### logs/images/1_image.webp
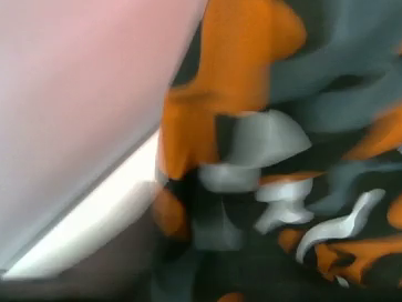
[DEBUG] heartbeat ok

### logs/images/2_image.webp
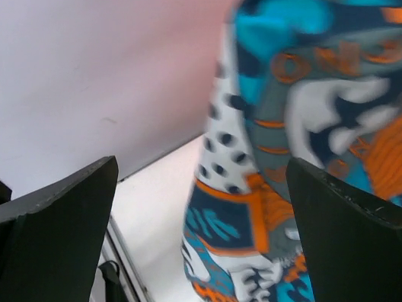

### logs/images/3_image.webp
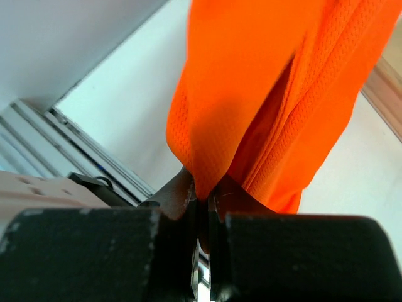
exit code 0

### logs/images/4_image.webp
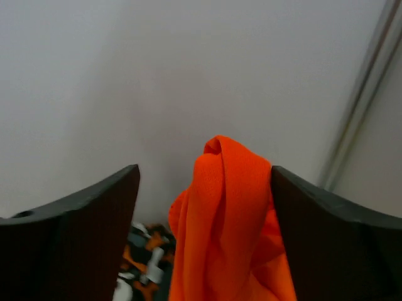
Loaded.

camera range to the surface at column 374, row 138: 44.9 cm
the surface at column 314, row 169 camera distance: 59.0 cm
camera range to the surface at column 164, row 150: 39.6 cm
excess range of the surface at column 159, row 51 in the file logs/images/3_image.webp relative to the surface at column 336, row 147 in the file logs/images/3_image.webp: 10.9 cm
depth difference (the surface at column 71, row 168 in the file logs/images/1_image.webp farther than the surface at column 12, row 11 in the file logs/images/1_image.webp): 17.6 cm
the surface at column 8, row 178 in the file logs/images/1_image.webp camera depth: 57.6 cm
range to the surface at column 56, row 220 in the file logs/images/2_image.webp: 9.4 cm
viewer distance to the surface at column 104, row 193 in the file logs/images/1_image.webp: 67.4 cm
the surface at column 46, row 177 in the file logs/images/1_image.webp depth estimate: 62.8 cm
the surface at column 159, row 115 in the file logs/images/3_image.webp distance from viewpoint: 39.4 cm
